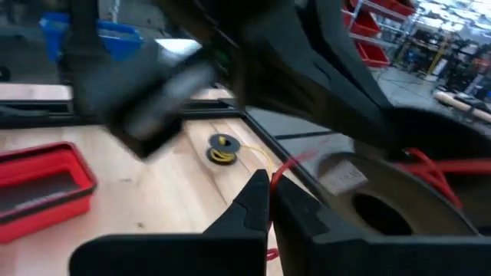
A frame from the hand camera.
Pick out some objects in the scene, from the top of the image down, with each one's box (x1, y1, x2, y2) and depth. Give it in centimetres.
large brown cable reel: [354, 107, 491, 234], 9.6 cm
black yellow wire spool: [206, 134, 241, 166], 49.2 cm
red storage bin: [0, 143, 96, 243], 34.8 cm
large brown cable reel: [318, 153, 477, 235], 11.1 cm

